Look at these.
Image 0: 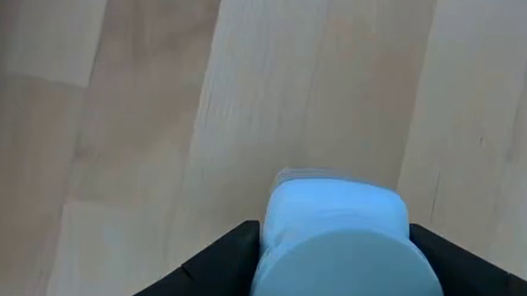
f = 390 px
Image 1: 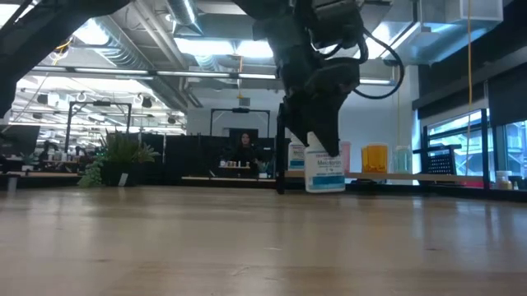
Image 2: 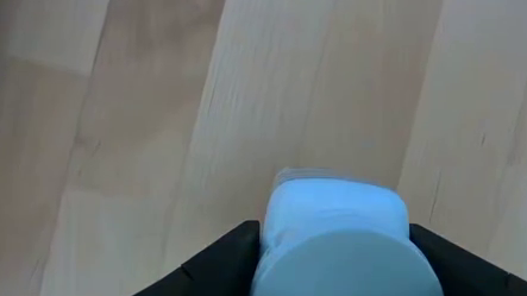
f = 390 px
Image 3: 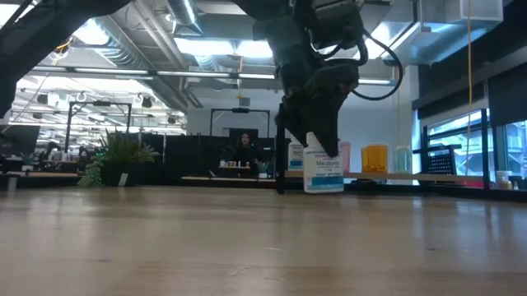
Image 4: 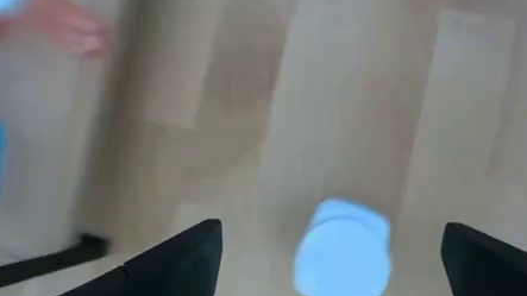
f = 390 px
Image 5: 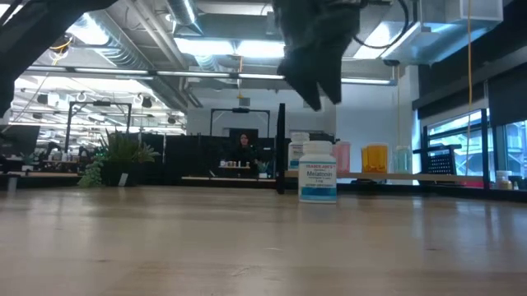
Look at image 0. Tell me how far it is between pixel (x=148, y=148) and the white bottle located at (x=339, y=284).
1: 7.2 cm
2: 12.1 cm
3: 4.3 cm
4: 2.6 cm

2: 12.1 cm

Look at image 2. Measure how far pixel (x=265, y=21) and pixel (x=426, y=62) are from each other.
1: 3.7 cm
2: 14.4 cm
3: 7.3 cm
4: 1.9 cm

3: 7.3 cm

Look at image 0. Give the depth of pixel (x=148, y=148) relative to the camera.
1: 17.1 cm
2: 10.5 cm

1: 17.1 cm

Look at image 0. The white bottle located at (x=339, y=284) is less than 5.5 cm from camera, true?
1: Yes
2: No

2: No

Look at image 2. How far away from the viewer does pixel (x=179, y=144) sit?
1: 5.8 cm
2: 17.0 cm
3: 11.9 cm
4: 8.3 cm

2: 17.0 cm

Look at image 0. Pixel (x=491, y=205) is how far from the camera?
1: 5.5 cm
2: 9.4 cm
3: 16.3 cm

3: 16.3 cm

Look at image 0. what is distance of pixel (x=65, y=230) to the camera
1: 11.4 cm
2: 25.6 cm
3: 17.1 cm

3: 17.1 cm

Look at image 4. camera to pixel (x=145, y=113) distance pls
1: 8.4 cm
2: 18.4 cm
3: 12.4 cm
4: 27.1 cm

4: 27.1 cm

